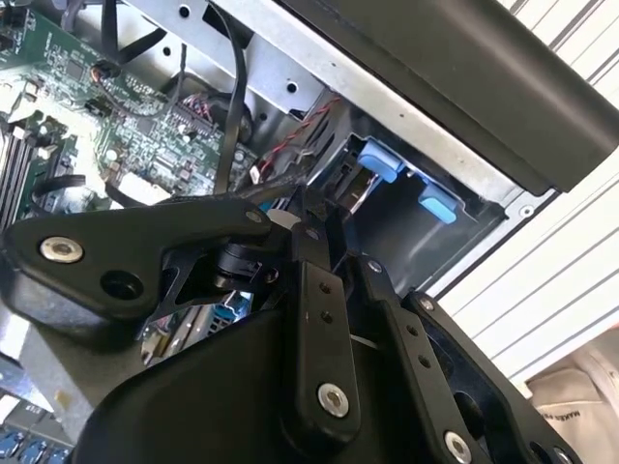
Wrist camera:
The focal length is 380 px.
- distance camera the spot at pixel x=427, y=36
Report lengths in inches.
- 4.5 in
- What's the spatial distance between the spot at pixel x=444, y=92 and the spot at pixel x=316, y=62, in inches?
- 1.7 in
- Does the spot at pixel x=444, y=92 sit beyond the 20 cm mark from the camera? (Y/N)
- N
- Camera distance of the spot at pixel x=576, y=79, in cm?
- 12.4 cm
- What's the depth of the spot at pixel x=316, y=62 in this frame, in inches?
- 4.8 in
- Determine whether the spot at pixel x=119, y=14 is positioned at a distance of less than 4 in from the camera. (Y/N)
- N
